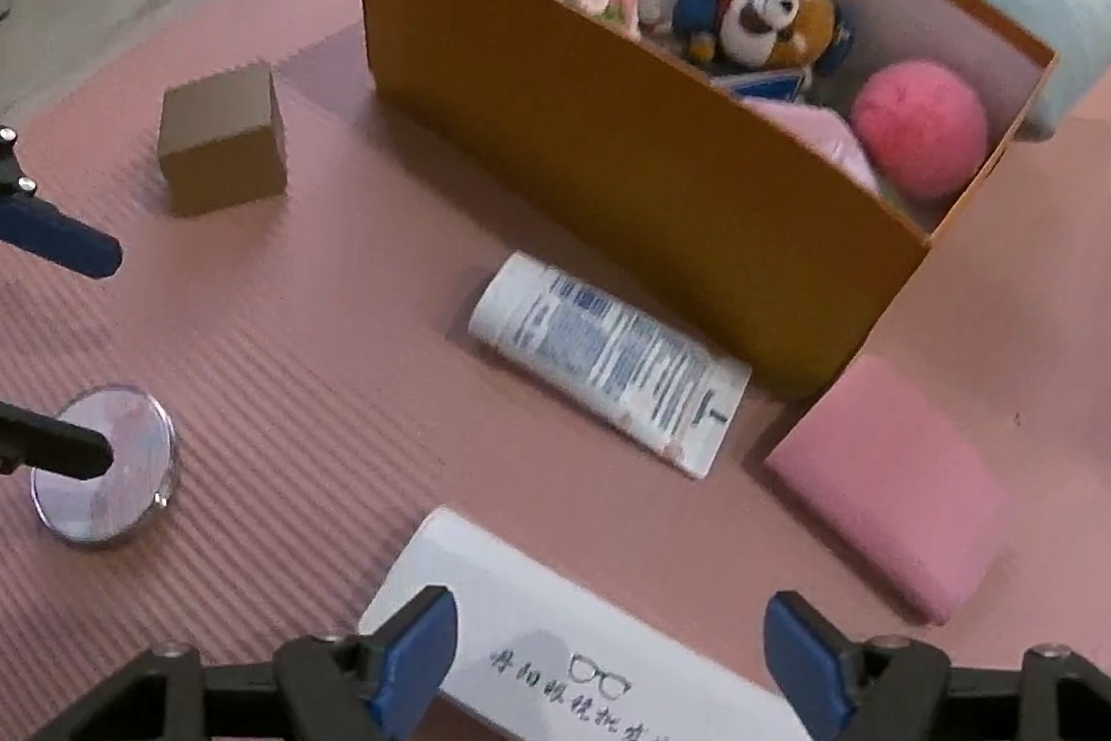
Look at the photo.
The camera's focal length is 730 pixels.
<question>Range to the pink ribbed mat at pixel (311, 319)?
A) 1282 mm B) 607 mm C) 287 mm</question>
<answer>C)</answer>
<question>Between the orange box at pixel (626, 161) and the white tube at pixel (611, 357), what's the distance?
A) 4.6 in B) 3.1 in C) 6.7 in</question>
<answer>B)</answer>
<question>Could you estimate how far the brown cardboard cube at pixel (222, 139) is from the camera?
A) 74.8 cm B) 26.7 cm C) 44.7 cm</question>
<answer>B)</answer>
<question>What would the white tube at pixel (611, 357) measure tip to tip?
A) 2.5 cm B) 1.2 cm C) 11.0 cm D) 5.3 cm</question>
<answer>C)</answer>
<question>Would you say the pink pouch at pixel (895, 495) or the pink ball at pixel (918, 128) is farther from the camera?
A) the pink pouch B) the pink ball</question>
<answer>B)</answer>
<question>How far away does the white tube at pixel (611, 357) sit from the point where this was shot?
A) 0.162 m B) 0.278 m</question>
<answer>B)</answer>
